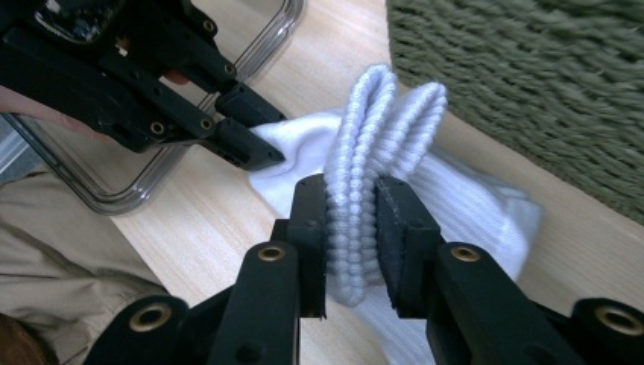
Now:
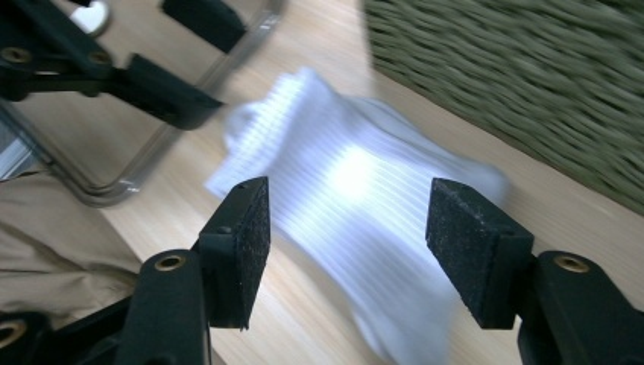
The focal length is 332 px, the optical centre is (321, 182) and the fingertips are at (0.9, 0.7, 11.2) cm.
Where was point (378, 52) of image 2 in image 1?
[403, 64]
